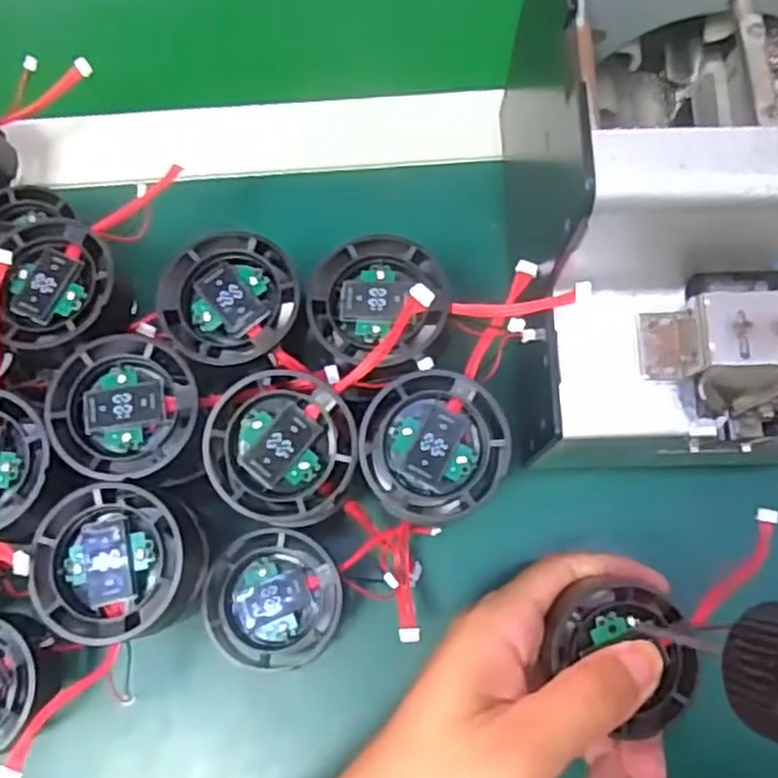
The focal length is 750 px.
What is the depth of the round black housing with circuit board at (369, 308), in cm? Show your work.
Opposite edges: (306, 302), (450, 302)
Actual size ~ 5.4 cm
Apparent size = 450 - 306 = 144 px
Distance = focal length * actual size / apparent size = 750 * 5.4 / 144 = 28.1 cm
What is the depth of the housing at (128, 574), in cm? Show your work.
Opposite edges: (29, 561), (209, 561)
Actual size ~ 6.5 cm
Apparent size = 209 - 29 = 180 px
Distance = focal length * actual size / apparent size = 750 * 6.5 / 180 = 27.1 cm
